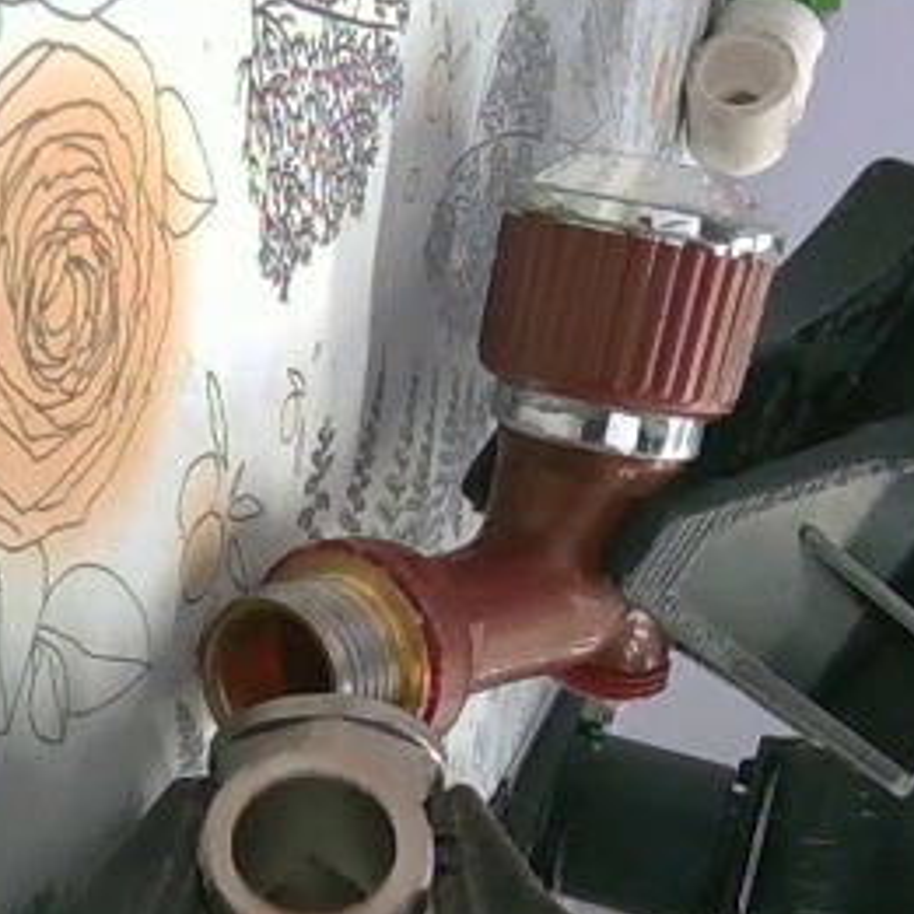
Query: Can the hand, opened 0.6 inches, get around the ribbed red knob at (635, 264)?
Result: nope
